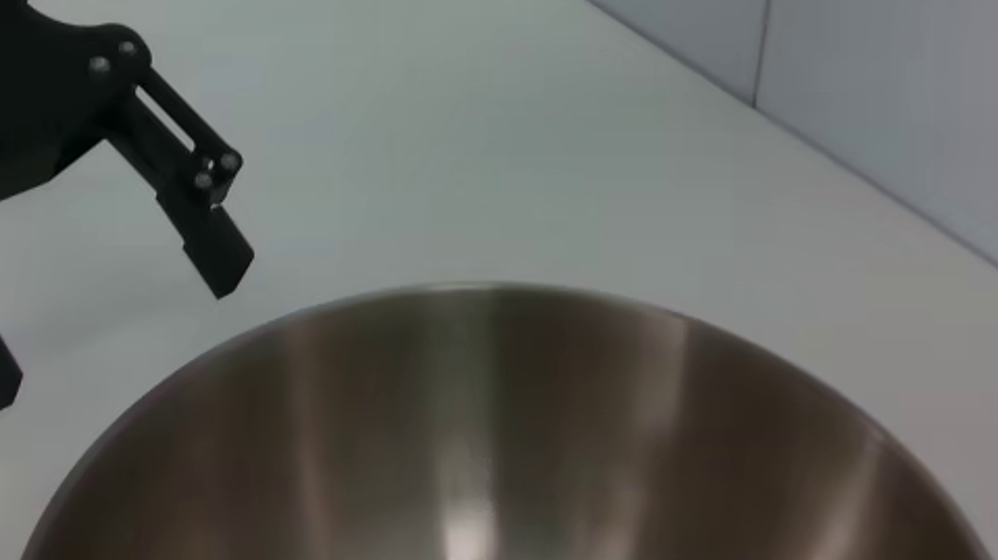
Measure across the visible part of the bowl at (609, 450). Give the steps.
Actual size ≈ 20.9 cm
Edge pixels: (73, 472), (924, 472)
Size in the image = 924 − 73 = 851 px
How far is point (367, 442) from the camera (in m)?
0.38
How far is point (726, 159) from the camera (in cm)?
60.1
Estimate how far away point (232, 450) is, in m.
0.36
